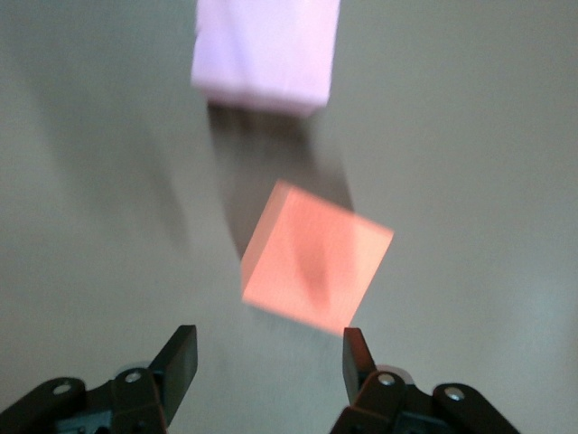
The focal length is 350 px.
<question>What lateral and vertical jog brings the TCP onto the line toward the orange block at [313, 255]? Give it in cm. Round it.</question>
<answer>2 centimetres right and 4 centimetres up</answer>
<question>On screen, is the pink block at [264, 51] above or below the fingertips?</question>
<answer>above</answer>
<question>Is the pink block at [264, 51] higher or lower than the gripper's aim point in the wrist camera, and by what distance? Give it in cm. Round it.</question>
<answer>14 centimetres up</answer>
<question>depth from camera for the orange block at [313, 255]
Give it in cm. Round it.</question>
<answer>18 centimetres</answer>
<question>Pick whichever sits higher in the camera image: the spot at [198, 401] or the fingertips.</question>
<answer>the fingertips</answer>
